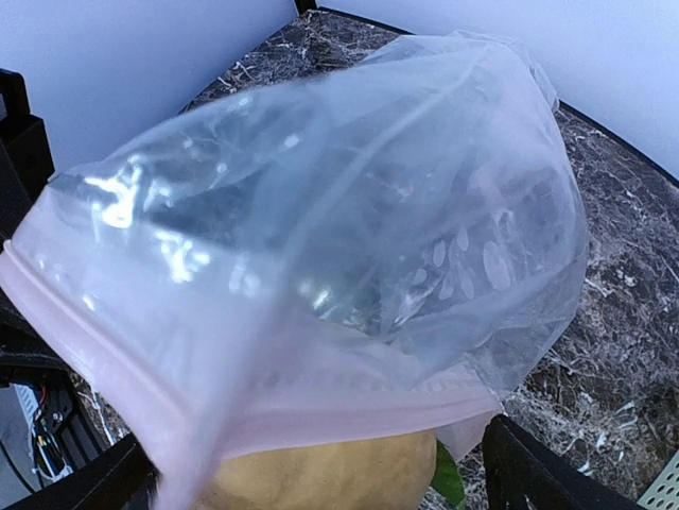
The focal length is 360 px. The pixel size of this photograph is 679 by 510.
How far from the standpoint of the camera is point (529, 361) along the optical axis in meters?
0.28

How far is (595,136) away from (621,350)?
0.26 m

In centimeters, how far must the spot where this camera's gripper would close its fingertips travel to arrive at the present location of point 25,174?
13.9

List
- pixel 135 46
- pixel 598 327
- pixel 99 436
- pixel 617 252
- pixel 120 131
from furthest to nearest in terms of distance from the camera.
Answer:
1. pixel 120 131
2. pixel 135 46
3. pixel 99 436
4. pixel 617 252
5. pixel 598 327

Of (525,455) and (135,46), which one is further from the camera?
(135,46)

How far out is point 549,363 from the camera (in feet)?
0.93

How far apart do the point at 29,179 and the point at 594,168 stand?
1.626 ft

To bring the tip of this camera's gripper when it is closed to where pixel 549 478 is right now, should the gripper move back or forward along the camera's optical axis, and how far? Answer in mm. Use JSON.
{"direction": "back", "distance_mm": 35}

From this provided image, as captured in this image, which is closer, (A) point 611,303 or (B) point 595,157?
(A) point 611,303

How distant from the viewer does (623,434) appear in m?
0.24

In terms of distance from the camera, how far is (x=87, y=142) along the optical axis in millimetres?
480

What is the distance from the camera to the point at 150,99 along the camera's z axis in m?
0.52

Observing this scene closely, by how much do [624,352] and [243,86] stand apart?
24.03 inches

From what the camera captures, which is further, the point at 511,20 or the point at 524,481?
the point at 511,20

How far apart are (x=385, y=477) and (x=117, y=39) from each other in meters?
0.61

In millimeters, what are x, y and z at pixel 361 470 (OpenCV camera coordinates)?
(8, 53, 79)

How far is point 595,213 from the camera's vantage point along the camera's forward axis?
32.4 cm

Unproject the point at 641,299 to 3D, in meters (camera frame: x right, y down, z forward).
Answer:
(0.324, 0.045, 0.279)

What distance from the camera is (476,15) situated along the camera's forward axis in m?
0.40

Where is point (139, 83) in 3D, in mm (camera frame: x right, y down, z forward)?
(-307, -277, 486)

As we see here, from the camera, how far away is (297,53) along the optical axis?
523mm

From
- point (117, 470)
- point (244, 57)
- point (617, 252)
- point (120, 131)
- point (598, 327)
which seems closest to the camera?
point (117, 470)

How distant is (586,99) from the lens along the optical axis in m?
0.37

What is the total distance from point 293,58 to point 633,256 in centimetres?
54.5

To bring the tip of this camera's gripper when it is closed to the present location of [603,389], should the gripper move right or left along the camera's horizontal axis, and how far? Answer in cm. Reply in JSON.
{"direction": "right", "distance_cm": 25.8}

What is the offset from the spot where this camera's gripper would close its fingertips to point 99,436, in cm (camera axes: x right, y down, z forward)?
(-28.2, 16.8, 25.1)

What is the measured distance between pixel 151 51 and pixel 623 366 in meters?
0.74
